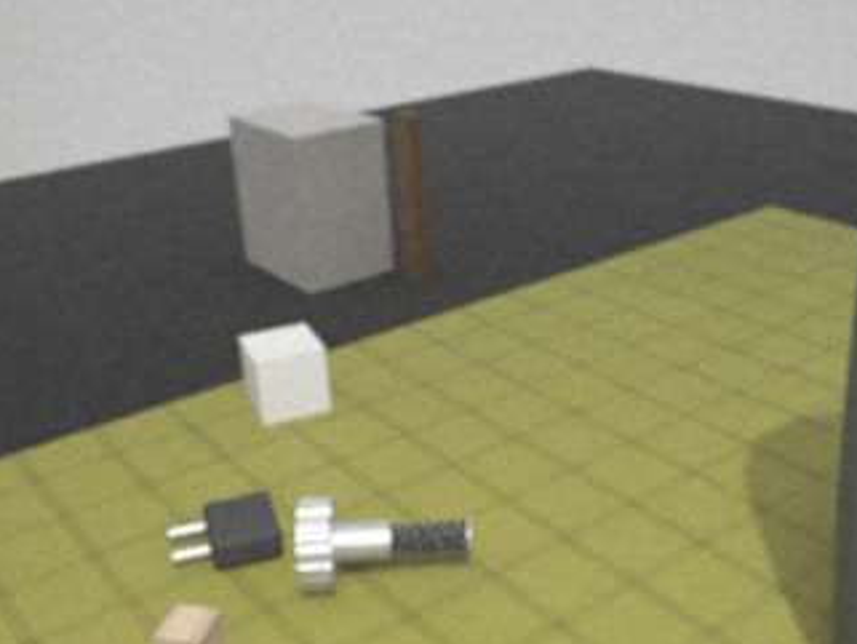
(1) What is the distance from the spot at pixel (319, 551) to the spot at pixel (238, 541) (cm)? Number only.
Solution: 5.0
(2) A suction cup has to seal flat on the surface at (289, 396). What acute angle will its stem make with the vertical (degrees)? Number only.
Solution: 90
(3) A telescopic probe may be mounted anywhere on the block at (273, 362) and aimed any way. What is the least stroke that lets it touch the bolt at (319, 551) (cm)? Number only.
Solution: 12.9
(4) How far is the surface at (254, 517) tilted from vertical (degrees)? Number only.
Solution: 89
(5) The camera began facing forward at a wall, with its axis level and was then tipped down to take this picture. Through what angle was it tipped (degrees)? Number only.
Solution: 23
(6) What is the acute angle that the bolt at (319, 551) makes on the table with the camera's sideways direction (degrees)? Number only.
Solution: 1
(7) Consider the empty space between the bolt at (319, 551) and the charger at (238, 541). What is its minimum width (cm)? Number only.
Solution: 1.1
